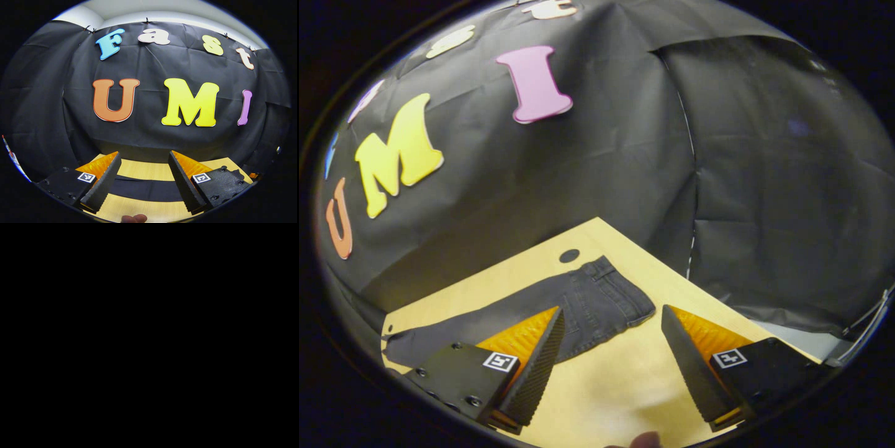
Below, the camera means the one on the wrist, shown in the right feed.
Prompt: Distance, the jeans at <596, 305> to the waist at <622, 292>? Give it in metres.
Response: About 0.046 metres

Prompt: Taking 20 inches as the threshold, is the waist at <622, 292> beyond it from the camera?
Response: No

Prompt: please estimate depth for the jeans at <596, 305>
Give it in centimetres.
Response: About 28.3 centimetres

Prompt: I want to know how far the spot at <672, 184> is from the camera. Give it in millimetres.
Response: About 568 millimetres

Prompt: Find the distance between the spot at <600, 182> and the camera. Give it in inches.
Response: About 21.2 inches

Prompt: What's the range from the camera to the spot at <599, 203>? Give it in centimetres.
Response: About 56.6 centimetres

